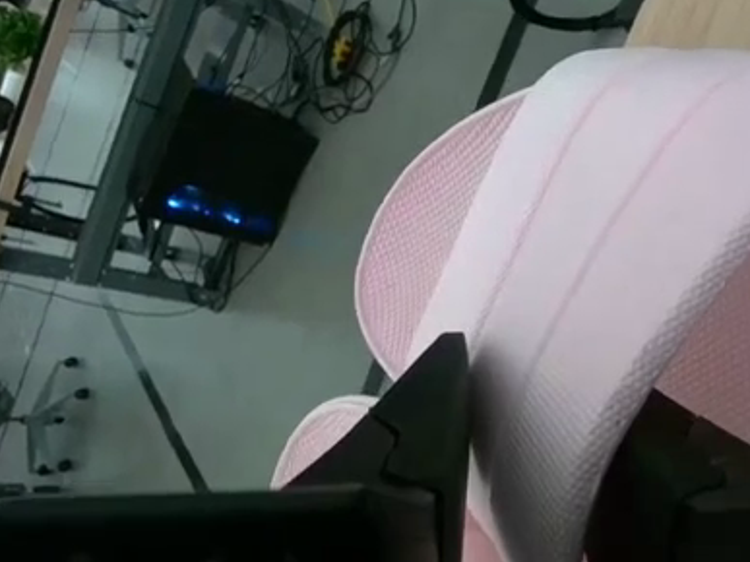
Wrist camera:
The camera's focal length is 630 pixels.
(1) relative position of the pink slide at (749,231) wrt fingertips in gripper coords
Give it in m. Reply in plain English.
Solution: The arm brings its fingertips to the pink slide at (749,231) by translating the gripper 0.024 m to the right, 0.033 m up and 0.029 m back.
